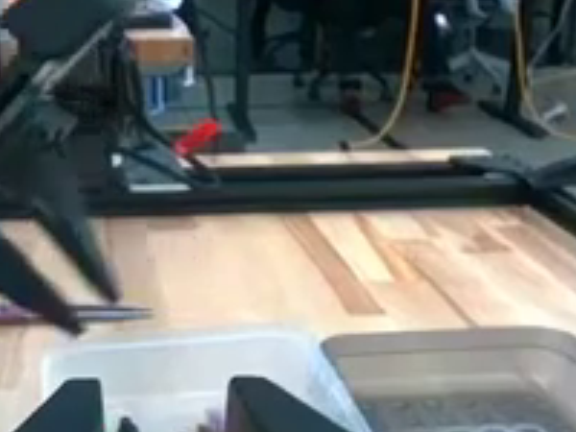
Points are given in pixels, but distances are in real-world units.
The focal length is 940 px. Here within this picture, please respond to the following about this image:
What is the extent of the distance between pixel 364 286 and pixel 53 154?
33.4 centimetres

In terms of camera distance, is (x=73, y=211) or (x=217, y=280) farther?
(x=217, y=280)

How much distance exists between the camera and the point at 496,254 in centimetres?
72.3

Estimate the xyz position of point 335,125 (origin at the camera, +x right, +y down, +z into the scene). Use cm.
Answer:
(19.1, -39.8, 431.0)

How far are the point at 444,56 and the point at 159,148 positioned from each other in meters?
4.042

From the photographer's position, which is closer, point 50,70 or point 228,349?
point 50,70

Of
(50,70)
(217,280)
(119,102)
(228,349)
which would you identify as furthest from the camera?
(119,102)

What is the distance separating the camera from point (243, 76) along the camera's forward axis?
14.433ft

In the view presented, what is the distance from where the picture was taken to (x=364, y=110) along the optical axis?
15.388ft

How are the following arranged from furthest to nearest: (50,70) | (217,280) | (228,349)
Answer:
(217,280)
(228,349)
(50,70)

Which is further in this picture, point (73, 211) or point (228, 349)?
point (228, 349)

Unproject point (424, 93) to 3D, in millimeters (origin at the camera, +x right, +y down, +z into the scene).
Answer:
(632, -585, 4781)

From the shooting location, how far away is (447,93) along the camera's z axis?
15.775 feet

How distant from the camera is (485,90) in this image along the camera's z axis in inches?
190.60

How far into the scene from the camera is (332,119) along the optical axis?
4436 mm

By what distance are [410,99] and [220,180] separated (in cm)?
406.4

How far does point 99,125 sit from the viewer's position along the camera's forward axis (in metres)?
0.751

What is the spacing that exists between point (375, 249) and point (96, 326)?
239 millimetres

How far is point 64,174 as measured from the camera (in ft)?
1.173

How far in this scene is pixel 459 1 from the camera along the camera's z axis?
4607mm

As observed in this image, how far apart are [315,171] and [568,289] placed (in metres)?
0.269

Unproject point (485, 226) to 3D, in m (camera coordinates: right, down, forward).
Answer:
(0.151, 0.009, 0.783)

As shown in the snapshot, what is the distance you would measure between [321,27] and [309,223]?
379.0 cm
